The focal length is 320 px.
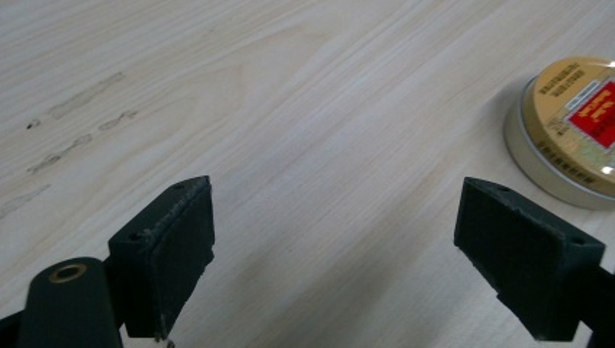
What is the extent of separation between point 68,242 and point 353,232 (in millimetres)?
119

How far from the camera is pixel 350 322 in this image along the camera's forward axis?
12.1 cm

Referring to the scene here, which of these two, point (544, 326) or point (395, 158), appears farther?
point (395, 158)

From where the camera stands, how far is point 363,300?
124mm

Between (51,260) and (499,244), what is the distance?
16.1 cm

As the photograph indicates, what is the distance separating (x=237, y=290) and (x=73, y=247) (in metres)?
0.071

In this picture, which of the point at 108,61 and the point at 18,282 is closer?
the point at 18,282

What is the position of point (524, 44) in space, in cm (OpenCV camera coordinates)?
(12.9, -7.7, 18.5)

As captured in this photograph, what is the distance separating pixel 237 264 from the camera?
0.128 m

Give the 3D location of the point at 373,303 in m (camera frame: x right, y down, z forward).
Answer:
(0.026, 0.051, 0.123)

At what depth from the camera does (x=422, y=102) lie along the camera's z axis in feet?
0.541

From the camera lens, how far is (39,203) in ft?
0.449

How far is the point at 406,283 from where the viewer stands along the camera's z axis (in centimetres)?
12.7

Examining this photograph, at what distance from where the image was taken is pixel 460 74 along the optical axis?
0.569 ft

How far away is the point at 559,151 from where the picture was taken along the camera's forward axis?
12.8 centimetres

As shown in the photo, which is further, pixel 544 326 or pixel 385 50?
pixel 385 50

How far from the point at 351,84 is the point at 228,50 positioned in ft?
0.237
